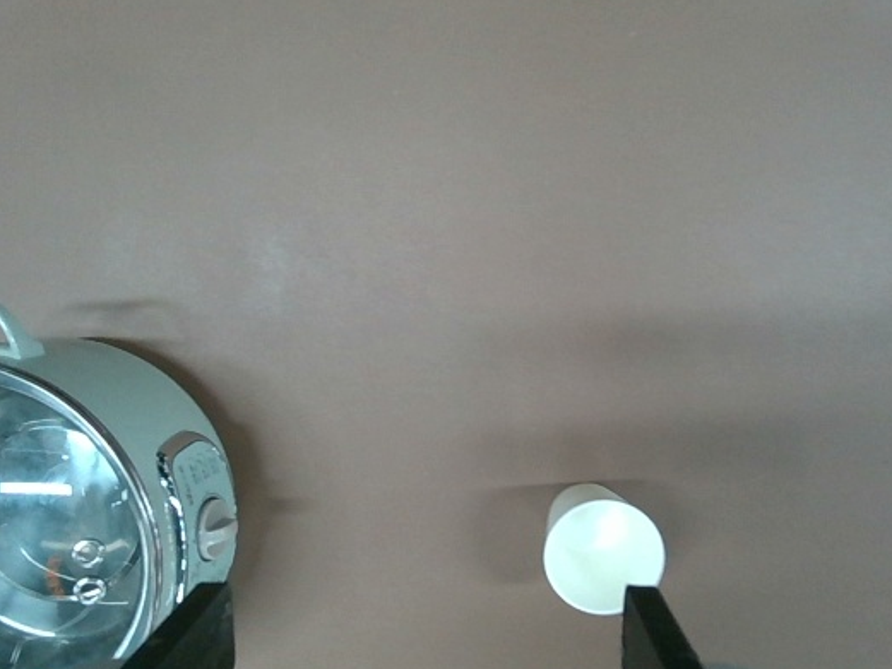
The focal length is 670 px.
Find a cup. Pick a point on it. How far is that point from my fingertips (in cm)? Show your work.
Where the fingertips would meet: at (427, 621), depth ≈ 16.4 cm
Cup: at (603, 546), depth ≈ 43.8 cm
Ahead = object depth - fingertip depth = 43.8 - 16.4 = 27.4 cm
Right of the fingertips ≈ 9.9 cm
Down from the fingertips ≈ 5.4 cm
Straight-line distance = √(ahead² + right² + down²) = √(27.4² + 9.9² + 5.4²) = 29.6 cm
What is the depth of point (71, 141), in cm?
49.2
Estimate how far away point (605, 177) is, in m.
0.488
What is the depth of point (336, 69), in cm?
48.5
